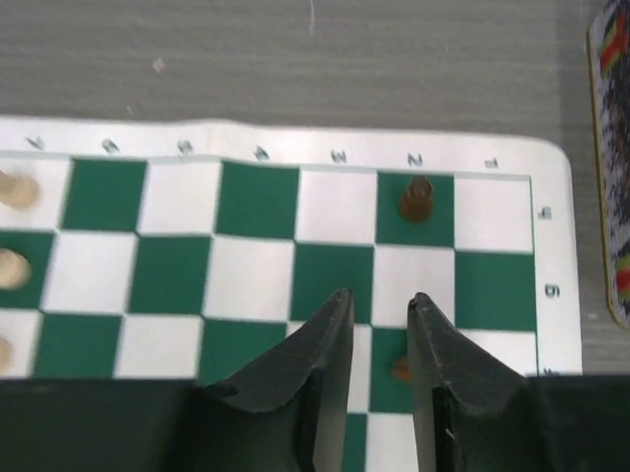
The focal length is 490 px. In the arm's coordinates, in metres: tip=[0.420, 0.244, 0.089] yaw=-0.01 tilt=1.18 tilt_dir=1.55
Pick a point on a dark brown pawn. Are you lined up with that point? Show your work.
Dark brown pawn: at (417, 198)
Spot straight below the gripper: (377, 332)
Gap right in the image ≈ 0.017 m
Gap up in the image ≈ 0.054 m
Image right, in the arm's axes = (cos(yaw), sin(yaw)) = (cos(-0.01), sin(-0.01)) = (1.000, -0.010)
Image up, in the arm's axes = (-sin(yaw), cos(yaw)) = (0.010, 1.000)
Move = gap right · image right + gap up · image up = 0.017 · (1.000, -0.010) + 0.054 · (0.010, 1.000) = (0.018, 0.054) m
New position = tip + move = (0.420, 0.244) + (0.018, 0.054) = (0.438, 0.298) m
Distance to move = √(0.018² + 0.054²) = 0.057 m
Lined up (within 0.02 m)? 0.057 ≥ 0.02, so no
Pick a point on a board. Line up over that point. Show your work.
Board: at (199, 227)
Spot straight below the gripper: (377, 332)
Gap right in the image ≈ -0.083 m
Gap up in the image ≈ 0.048 m
Image right, in the arm's axes = (cos(yaw), sin(yaw)) = (cos(-0.01), sin(-0.01)) = (1.000, -0.010)
Image up, in the arm's axes = (-sin(yaw), cos(yaw)) = (0.010, 1.000)
Move = gap right · image right + gap up · image up = -0.083 · (1.000, -0.010) + 0.048 · (0.010, 1.000) = (-0.083, 0.049) m
New position = tip + move = (0.420, 0.244) + (-0.083, 0.049) = (0.337, 0.293) m
Distance to move = √((-0.083)² + 0.049²) = 0.096 m
Already lined up (within 0.02 m)? 0.096 ≥ 0.02, so no
